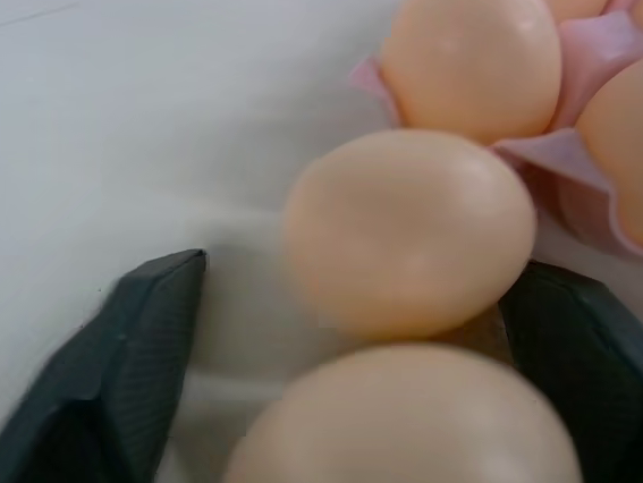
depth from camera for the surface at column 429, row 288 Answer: About 68 mm from the camera.
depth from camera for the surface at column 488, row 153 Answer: About 78 mm from the camera.
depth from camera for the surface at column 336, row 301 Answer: About 73 mm from the camera.
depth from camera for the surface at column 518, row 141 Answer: About 84 mm from the camera.
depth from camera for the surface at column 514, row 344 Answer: About 83 mm from the camera.
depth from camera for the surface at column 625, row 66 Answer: About 86 mm from the camera.
